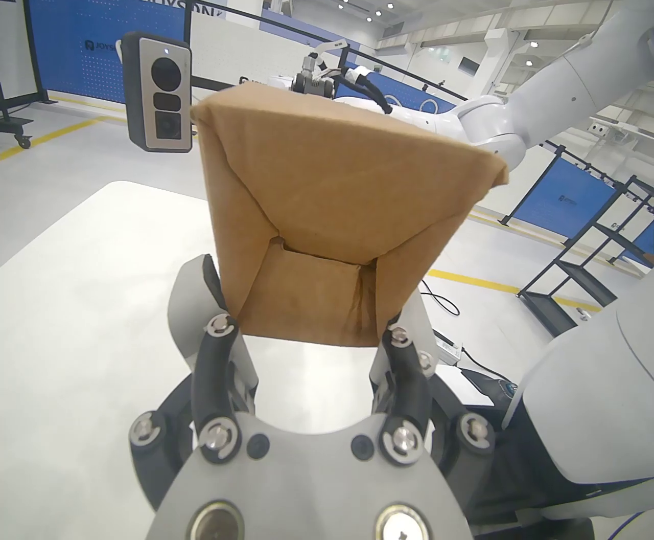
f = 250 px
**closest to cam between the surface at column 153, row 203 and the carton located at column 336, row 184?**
the carton located at column 336, row 184

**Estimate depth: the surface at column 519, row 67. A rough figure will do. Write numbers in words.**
three hundred seventy-six centimetres

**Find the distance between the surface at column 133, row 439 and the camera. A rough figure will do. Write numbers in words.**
seven centimetres

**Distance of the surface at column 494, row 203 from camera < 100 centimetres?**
nope

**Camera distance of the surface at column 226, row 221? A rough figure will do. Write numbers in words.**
eight centimetres

